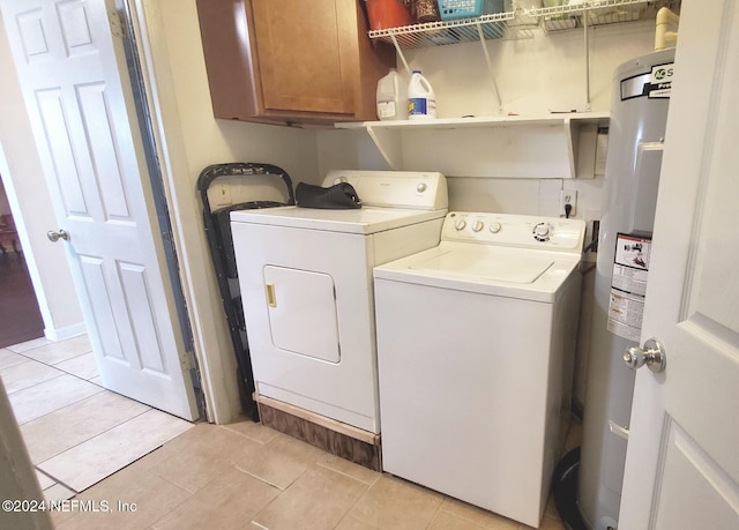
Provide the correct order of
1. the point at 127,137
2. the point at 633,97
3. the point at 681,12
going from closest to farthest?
1. the point at 681,12
2. the point at 633,97
3. the point at 127,137

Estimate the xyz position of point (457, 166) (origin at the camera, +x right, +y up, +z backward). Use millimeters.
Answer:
(439, 488, -2014)

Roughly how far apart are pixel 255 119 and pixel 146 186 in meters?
0.59

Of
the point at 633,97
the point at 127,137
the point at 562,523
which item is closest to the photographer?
the point at 633,97

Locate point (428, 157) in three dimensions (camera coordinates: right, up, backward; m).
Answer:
(0.31, 0.55, -2.09)

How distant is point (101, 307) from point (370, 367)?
5.31 ft

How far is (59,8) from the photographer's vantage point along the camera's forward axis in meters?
1.77

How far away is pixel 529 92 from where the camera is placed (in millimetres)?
1772

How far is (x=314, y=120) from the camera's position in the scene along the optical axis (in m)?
2.07

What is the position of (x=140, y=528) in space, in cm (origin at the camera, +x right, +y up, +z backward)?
(-85, -97, -149)

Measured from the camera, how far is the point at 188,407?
6.79ft

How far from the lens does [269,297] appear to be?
180cm

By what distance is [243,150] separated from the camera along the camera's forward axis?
6.66 feet

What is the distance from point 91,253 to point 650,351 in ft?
7.94

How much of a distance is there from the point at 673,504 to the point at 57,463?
232 cm

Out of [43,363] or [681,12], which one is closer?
[681,12]

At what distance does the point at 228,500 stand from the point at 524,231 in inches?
64.0

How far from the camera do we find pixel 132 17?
5.21 ft

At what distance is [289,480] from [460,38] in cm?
206

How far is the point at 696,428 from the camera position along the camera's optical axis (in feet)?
2.20

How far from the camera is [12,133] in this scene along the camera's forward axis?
2.79m

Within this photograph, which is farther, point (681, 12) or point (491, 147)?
point (491, 147)

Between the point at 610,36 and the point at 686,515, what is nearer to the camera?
the point at 686,515
